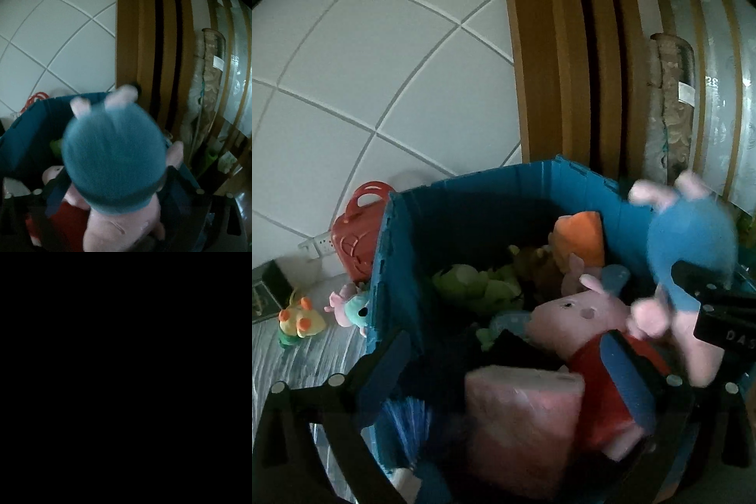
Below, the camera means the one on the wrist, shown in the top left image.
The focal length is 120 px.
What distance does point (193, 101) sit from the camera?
74.9 centimetres

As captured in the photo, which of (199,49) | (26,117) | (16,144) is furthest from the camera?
(199,49)

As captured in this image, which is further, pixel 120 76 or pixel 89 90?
pixel 89 90

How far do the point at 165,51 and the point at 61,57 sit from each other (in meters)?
0.611

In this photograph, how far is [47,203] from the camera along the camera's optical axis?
0.183 ft

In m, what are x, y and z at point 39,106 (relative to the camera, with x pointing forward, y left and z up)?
(0.409, 0.366, 0.089)

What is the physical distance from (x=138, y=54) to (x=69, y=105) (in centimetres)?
44.6

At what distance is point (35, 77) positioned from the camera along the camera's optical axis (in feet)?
1.838

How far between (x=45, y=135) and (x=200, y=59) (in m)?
1.050

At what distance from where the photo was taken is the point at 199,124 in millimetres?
842

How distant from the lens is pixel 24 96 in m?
0.590

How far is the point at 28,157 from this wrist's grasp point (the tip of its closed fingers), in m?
0.352

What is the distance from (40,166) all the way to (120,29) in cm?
73.8

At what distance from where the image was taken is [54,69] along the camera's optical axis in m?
0.583

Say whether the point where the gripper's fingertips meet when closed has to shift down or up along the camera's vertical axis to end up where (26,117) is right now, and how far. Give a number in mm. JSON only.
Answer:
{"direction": "up", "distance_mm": 79}

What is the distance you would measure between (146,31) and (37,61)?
0.662 meters

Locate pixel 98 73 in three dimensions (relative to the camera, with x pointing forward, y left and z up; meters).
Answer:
(0.673, 0.162, 0.328)

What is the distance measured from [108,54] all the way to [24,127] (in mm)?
598

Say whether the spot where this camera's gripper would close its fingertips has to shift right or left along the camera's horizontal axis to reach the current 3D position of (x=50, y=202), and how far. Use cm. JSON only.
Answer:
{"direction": "left", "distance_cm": 4.9}

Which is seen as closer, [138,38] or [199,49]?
[138,38]

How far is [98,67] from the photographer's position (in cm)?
65.8

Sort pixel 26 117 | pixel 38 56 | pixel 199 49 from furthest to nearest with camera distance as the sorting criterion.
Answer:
pixel 199 49 > pixel 38 56 > pixel 26 117

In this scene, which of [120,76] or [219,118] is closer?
[120,76]

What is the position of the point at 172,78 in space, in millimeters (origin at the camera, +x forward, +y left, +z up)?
(652, -283, 289)

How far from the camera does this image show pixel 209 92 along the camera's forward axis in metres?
0.724

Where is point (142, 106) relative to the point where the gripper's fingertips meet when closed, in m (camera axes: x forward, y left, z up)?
(0.586, -0.103, 0.161)

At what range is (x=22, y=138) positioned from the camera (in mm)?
268
